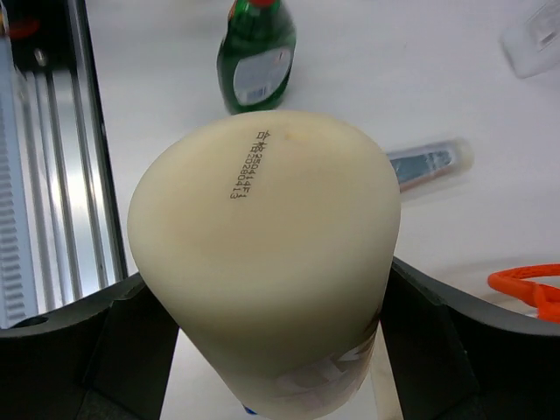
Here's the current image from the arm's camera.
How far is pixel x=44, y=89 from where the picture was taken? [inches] It's roughly 18 in from the lens.
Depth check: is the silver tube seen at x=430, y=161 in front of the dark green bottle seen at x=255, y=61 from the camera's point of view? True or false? false
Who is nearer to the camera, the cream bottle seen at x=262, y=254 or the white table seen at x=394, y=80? The cream bottle is closer to the camera.
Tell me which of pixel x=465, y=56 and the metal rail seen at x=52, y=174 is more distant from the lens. It would be pixel x=465, y=56.
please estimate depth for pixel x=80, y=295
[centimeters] 40 cm.
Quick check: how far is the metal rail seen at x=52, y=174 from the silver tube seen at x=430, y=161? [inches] Just about 19 in.
